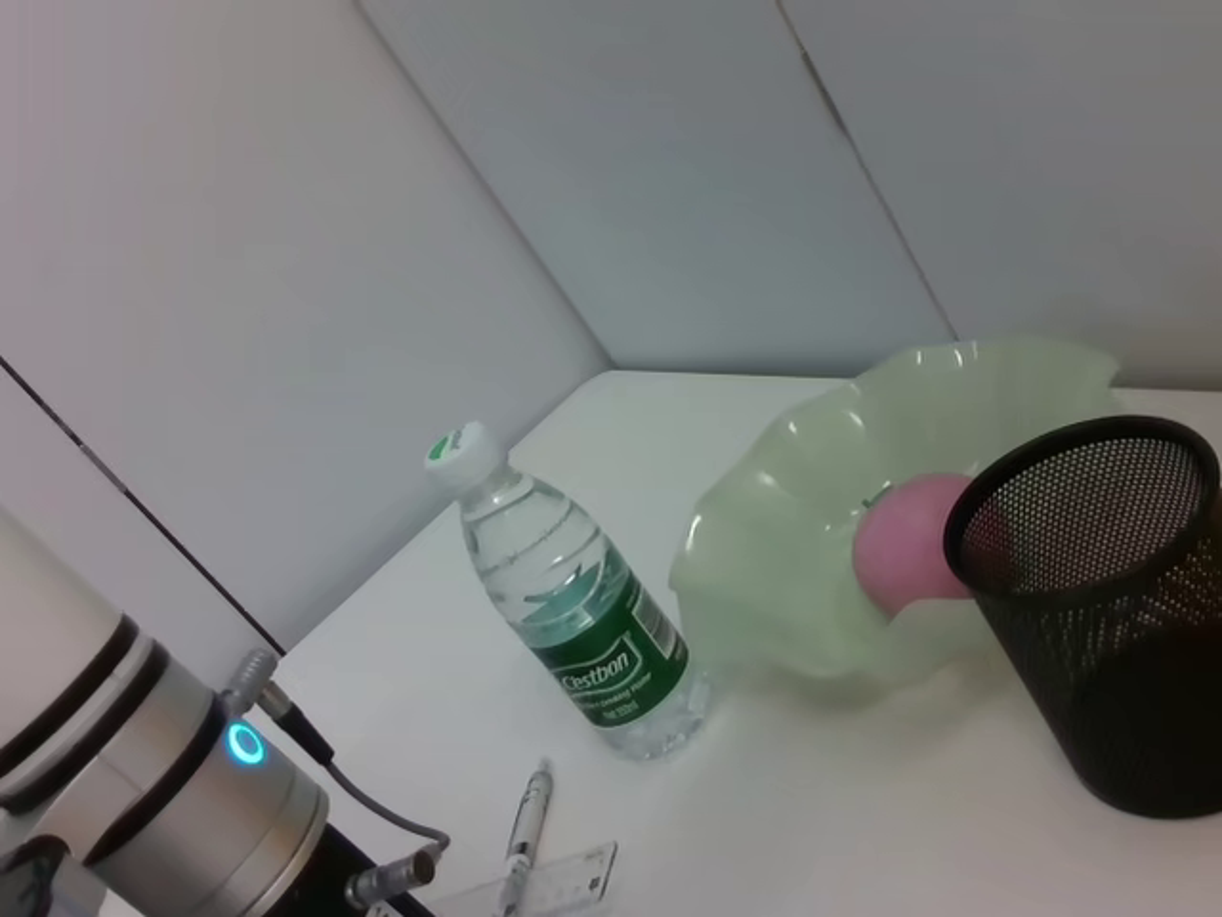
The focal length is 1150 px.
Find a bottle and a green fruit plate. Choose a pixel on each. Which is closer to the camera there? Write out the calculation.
Bottle: pixel (575, 612), depth: about 50.3 cm
Green fruit plate: pixel (802, 556), depth: about 57.9 cm
Comparison: 50.3 < 57.9
Closer to the camera: bottle
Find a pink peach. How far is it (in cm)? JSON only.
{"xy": [909, 545], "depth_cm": 47.6}
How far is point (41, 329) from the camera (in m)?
0.82
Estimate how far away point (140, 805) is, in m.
0.36
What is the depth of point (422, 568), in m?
0.89
